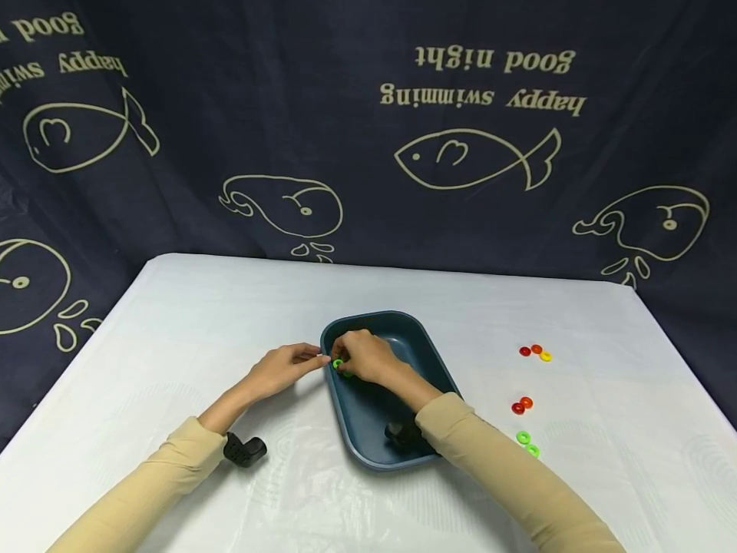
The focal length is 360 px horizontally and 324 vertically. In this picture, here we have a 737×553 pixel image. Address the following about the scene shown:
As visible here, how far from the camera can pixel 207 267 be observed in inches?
28.34

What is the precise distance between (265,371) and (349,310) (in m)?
0.208

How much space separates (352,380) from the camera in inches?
21.44

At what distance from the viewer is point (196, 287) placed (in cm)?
66.2

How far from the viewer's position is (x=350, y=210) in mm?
616

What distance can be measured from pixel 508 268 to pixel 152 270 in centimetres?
72.3

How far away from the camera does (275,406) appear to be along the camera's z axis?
515mm

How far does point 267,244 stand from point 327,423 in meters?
0.400

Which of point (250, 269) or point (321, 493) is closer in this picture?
point (321, 493)

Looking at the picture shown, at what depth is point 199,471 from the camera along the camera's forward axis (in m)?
0.368

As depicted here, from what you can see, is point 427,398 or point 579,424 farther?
point 579,424

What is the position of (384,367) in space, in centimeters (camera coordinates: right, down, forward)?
(2.0, 12.6, 44.6)

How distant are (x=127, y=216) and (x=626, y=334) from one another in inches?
36.75

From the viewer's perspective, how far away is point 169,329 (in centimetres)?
58.9

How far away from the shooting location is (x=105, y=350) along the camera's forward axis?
563mm

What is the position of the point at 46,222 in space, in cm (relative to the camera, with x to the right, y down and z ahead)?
(-46.6, -8.7, 49.4)

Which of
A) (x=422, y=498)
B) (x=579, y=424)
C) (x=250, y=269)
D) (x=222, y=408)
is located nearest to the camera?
(x=222, y=408)

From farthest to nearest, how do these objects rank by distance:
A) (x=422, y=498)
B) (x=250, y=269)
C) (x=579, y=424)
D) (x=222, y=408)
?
(x=250, y=269)
(x=579, y=424)
(x=422, y=498)
(x=222, y=408)

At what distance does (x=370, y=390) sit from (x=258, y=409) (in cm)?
16.6

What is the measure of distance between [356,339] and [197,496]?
285 mm

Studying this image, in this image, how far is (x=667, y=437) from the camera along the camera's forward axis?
0.532 m

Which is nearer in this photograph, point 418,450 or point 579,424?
point 418,450

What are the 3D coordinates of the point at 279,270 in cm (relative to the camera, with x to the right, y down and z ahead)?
(-17.8, -1.4, 70.8)
